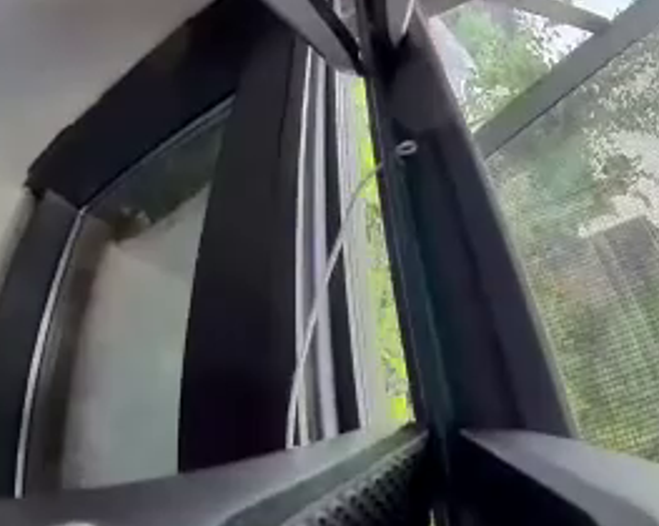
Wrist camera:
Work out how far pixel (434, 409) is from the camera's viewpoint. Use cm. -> about 10.9 centimeters
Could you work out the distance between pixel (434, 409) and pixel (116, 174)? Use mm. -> about 684 millimeters
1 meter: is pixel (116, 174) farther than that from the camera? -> no
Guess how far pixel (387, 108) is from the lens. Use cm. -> about 15.0 centimeters
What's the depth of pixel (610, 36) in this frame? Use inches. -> about 14.9 inches
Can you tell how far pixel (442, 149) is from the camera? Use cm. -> about 13.1 centimeters
